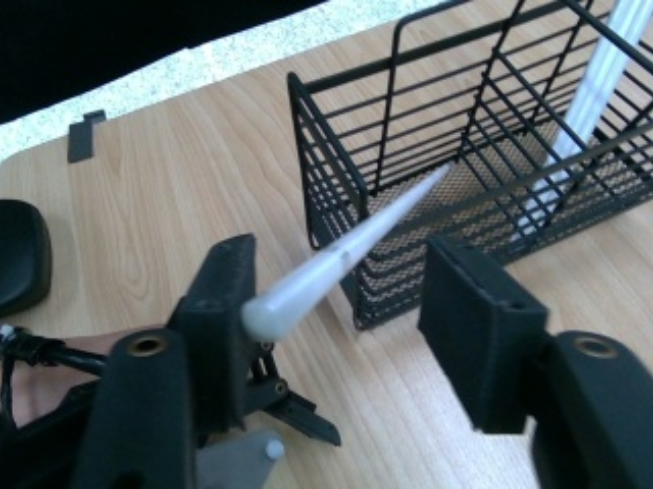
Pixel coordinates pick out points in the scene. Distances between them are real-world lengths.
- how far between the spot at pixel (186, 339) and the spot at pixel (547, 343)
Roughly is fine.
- 6 centimetres.
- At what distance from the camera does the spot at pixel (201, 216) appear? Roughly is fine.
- 32 centimetres.
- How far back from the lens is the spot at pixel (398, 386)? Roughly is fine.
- 25 centimetres.
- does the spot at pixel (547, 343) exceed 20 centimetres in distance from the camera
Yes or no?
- No.
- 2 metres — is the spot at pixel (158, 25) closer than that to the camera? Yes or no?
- Yes.
